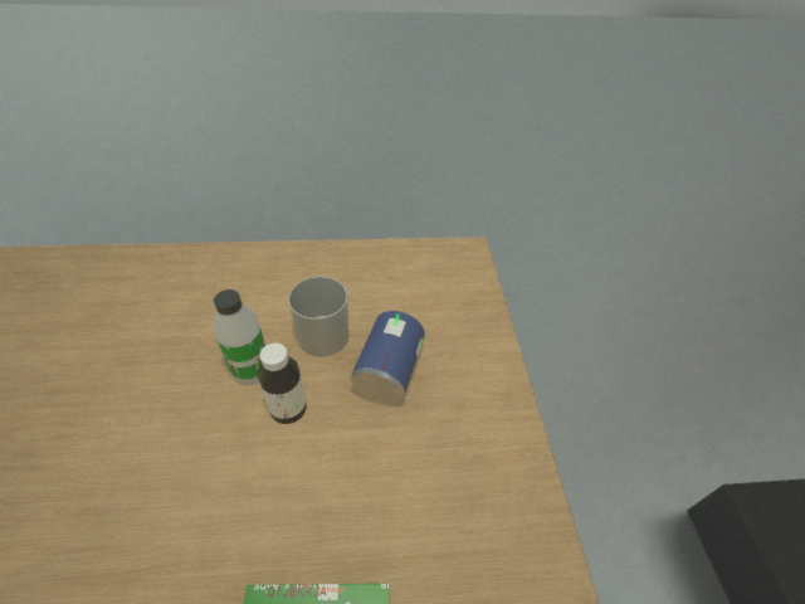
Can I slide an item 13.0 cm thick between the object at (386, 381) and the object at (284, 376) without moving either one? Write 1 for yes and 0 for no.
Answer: 0
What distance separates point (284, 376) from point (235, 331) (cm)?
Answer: ~8.6 cm
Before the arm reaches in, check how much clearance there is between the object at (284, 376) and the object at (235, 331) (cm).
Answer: ~3.4 cm
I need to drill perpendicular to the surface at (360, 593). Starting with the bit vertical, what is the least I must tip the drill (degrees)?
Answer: ~0°
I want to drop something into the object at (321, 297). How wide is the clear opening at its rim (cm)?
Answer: ~7.7 cm
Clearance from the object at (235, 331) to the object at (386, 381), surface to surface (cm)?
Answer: ~12.1 cm
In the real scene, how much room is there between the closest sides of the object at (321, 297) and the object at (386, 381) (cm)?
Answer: ~3.7 cm
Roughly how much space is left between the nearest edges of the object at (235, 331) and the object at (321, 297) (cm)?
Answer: ~4.5 cm
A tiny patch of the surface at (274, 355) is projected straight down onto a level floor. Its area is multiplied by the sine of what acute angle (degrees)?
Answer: ~89°
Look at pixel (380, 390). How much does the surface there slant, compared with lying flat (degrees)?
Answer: ~90°
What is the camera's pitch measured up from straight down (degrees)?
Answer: ~43°
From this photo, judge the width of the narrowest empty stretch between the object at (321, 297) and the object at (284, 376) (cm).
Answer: ~6.1 cm
